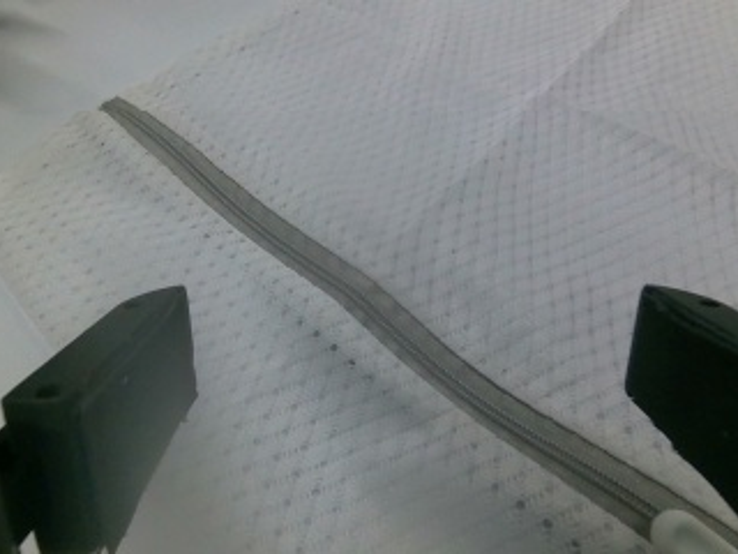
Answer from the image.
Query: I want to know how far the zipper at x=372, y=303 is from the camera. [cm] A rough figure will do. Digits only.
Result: 16
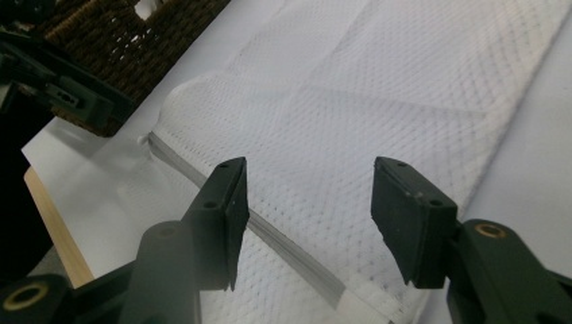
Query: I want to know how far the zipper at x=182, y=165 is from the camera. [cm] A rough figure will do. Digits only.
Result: 27
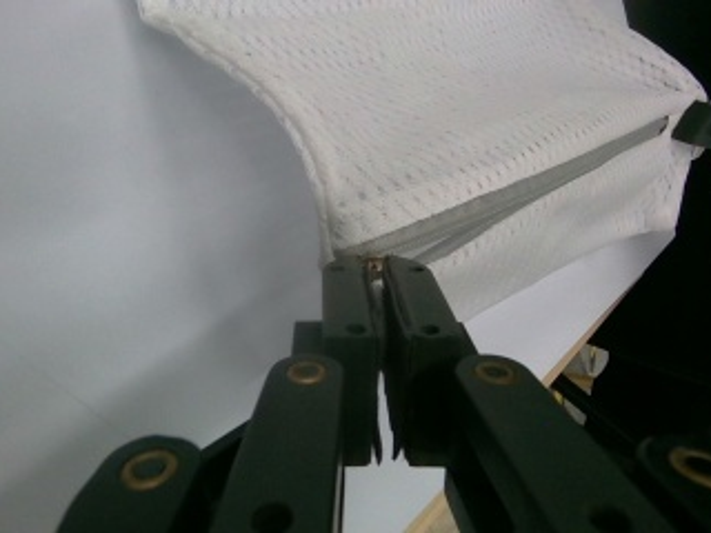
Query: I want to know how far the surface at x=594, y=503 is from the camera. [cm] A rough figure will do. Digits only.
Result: 5
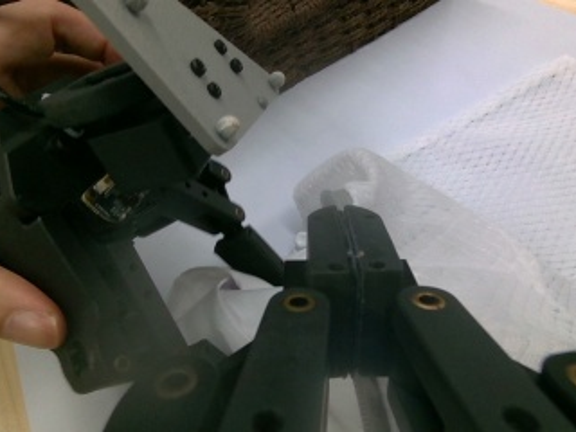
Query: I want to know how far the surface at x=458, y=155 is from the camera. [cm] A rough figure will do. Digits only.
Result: 27
